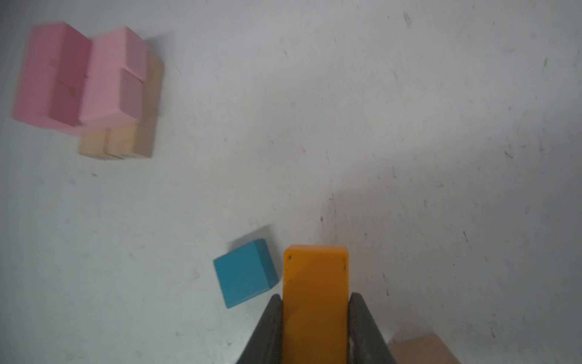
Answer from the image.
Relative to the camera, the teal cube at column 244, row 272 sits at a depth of 0.118 m.
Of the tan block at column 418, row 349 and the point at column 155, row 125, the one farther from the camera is the point at column 155, row 125.
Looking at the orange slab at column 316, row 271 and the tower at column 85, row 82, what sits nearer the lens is the orange slab.
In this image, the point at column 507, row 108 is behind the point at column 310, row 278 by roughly 0.034 m.
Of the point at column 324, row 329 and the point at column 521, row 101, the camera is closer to the point at column 324, row 329.
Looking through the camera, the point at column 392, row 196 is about 0.124 m away.
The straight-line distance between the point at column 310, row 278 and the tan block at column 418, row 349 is 0.074 m.
